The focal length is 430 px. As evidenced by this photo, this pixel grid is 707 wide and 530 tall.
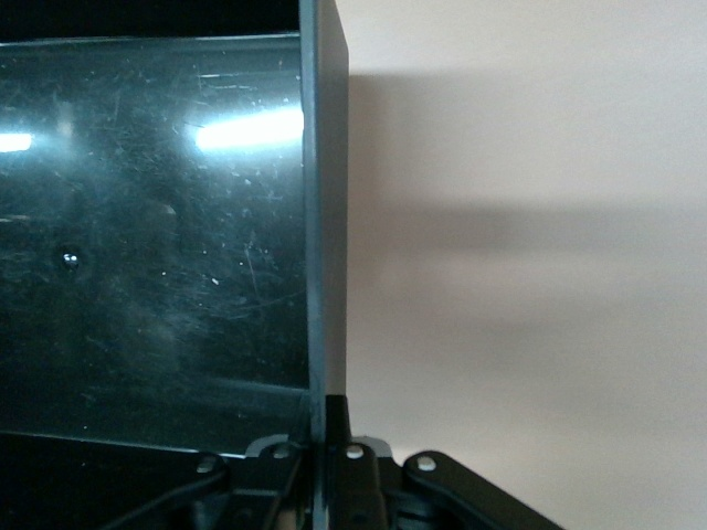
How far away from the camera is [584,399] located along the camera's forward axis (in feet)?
0.987

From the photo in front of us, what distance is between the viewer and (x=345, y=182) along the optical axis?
6.69 inches

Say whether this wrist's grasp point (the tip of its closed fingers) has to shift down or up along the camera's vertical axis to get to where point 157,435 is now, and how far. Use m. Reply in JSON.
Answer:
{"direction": "down", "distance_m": 0.033}

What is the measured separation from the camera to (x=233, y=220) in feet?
0.675

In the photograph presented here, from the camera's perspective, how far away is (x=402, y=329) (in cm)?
29.7

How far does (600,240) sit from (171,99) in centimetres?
25.6

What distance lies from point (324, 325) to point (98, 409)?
0.178 m

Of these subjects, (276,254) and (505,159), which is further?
(505,159)

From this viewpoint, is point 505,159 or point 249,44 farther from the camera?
point 505,159

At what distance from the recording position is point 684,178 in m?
0.253

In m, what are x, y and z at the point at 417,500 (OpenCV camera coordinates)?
(0.015, 0.057, 0.103)

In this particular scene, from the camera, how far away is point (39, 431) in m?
0.237

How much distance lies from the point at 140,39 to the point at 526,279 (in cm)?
25.1

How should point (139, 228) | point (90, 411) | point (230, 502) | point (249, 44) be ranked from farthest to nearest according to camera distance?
point (90, 411) → point (139, 228) → point (249, 44) → point (230, 502)

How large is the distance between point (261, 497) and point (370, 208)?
20.4cm

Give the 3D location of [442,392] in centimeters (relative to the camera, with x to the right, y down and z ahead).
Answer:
(6.2, 9.1, 30.9)

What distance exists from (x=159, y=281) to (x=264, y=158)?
8.2 centimetres

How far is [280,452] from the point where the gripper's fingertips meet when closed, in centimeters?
4.9

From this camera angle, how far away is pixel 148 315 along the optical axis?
21.9 cm

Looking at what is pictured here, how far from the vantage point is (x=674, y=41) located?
9.21 inches

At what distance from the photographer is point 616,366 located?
0.291 metres

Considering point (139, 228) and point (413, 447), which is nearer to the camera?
point (139, 228)

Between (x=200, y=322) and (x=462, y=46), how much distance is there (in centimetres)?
21.1

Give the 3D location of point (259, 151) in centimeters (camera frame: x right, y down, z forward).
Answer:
(-4.5, -5.3, 19.7)

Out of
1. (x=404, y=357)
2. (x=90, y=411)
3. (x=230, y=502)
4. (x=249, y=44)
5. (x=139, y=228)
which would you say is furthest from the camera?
(x=404, y=357)

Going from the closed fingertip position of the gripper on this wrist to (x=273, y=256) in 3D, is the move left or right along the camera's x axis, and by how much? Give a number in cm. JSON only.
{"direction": "left", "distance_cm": 3.0}

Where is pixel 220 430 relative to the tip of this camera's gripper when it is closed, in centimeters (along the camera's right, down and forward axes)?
(-6.3, 3.0, 6.8)
